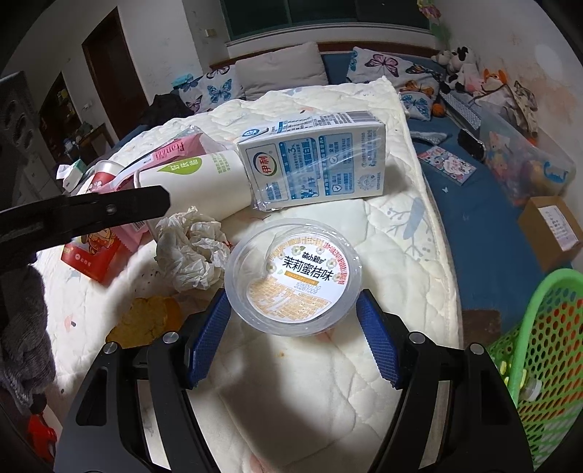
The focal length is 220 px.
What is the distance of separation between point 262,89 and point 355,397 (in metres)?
1.59

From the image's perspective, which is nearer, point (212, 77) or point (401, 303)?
point (401, 303)

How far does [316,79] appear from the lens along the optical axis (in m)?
1.16

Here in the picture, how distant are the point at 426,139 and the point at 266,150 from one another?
2.972 ft

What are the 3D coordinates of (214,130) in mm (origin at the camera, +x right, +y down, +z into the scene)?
(-148, -195, 369)

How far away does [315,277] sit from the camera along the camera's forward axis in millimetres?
107

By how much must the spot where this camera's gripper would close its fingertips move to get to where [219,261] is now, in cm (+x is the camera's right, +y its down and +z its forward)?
(-4.6, -2.0, 0.3)

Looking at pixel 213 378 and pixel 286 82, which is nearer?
pixel 213 378

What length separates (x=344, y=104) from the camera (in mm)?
328

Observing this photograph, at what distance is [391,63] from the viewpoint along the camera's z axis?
0.96 m

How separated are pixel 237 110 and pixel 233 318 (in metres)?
0.46

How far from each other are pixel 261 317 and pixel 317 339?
0.04 m

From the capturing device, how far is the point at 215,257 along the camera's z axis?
5.21 inches

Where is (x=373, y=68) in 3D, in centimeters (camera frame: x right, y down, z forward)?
(48.1, -100.6, 101.3)

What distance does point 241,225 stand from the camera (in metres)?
0.18

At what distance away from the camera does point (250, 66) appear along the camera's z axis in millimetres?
1186

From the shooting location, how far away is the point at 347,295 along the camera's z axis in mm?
98

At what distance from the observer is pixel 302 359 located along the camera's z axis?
0.355ft

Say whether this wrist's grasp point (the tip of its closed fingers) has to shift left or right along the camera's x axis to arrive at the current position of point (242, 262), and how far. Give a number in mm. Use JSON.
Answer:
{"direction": "left", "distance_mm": 28}

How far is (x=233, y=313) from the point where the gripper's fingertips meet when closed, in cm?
4.1

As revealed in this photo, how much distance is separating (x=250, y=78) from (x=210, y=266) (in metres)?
1.57

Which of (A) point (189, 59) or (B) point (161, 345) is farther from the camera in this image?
(A) point (189, 59)

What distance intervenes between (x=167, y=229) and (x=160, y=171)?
1.84 inches

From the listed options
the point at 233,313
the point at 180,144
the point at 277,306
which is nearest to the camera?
the point at 277,306

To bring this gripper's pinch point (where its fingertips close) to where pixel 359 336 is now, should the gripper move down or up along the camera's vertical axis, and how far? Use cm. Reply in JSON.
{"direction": "down", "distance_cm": 1.9}

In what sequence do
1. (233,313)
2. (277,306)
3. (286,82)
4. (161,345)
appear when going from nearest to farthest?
(161,345)
(277,306)
(233,313)
(286,82)

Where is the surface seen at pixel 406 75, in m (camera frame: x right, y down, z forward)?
(0.677, -0.958, 0.961)
